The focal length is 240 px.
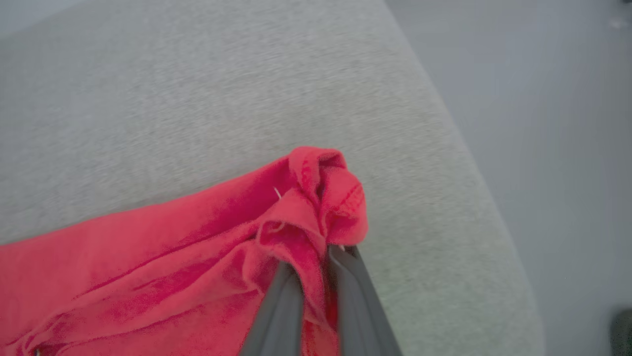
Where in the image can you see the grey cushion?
[197,89]

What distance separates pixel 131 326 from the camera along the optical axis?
139 millimetres

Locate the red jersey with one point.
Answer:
[173, 247]

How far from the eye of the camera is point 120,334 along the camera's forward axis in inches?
5.56
